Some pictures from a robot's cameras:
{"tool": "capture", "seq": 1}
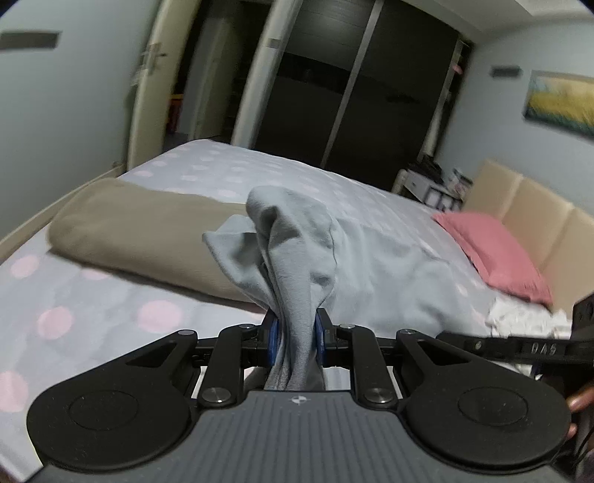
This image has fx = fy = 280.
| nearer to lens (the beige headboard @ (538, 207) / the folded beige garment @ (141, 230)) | folded beige garment |
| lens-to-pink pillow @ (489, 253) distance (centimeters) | 107.9 |
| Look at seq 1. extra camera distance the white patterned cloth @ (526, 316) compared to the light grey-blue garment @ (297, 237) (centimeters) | 53.4 |
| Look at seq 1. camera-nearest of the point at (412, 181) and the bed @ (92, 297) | bed @ (92, 297) |
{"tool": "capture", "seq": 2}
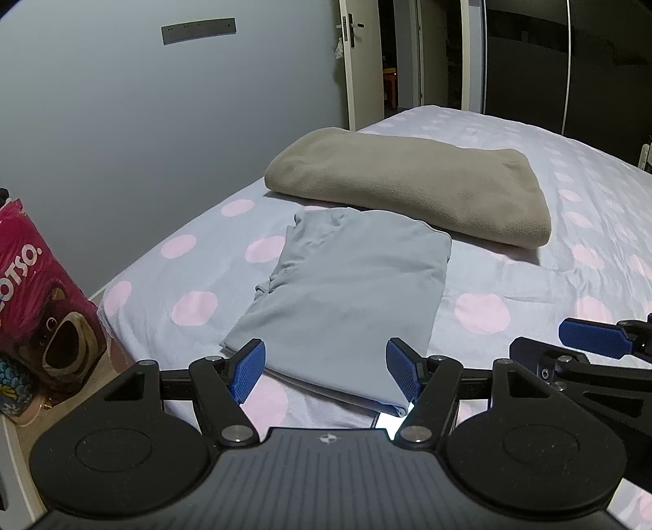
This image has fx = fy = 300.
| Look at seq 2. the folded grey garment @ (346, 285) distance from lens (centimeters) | 35.8 |
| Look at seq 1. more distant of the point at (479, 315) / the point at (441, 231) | point at (441, 231) |
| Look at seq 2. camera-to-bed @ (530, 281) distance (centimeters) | 38.9 |
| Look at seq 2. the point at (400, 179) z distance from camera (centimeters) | 50.6 |
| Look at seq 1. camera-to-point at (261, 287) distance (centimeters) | 14.7 |
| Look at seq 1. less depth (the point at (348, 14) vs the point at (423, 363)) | point at (423, 363) |
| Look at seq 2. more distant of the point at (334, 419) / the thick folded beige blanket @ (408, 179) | thick folded beige blanket @ (408, 179) |
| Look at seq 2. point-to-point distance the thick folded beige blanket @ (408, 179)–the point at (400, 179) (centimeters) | 1.3 |
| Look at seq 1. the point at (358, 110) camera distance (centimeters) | 223.0 |
